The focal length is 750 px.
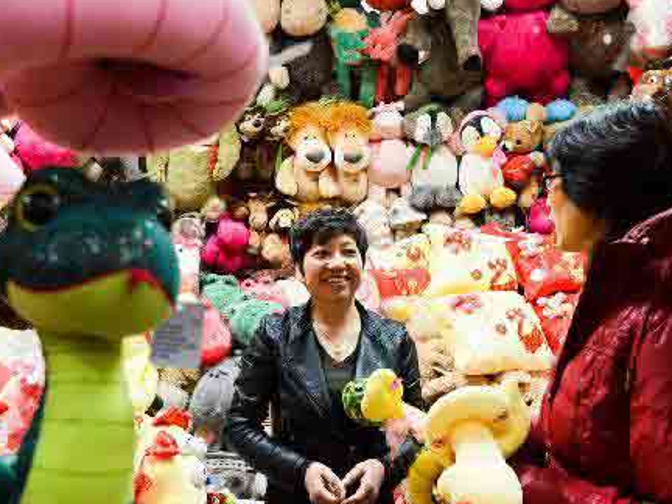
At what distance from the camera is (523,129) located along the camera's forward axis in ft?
11.2

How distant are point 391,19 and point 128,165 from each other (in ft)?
10.6

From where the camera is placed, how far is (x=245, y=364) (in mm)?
1646

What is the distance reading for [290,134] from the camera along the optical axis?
11.1 feet

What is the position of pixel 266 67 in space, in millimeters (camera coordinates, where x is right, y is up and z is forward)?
(-45, 115, 478)

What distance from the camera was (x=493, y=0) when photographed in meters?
3.53

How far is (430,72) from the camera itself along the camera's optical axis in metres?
3.56

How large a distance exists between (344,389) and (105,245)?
108 centimetres

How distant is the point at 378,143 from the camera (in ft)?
11.5

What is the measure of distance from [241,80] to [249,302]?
239 centimetres

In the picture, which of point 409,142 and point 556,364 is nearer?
point 556,364

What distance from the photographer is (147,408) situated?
53.5 inches

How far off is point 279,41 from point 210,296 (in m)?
1.38

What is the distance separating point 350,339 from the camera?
5.40 feet

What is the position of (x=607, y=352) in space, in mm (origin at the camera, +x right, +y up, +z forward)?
(349, -133, 1005)

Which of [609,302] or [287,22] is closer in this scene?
[609,302]

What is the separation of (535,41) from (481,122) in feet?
1.35

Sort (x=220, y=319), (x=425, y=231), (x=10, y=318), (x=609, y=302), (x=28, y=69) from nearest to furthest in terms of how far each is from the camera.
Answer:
(x=28, y=69), (x=10, y=318), (x=609, y=302), (x=220, y=319), (x=425, y=231)

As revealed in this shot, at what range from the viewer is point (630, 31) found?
11.1 ft

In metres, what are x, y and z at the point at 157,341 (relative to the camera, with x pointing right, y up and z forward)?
(-0.14, -0.07, 0.58)

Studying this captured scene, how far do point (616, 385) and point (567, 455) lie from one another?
13cm

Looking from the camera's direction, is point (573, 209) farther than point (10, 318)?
Yes

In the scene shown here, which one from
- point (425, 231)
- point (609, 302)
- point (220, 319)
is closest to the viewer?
point (609, 302)
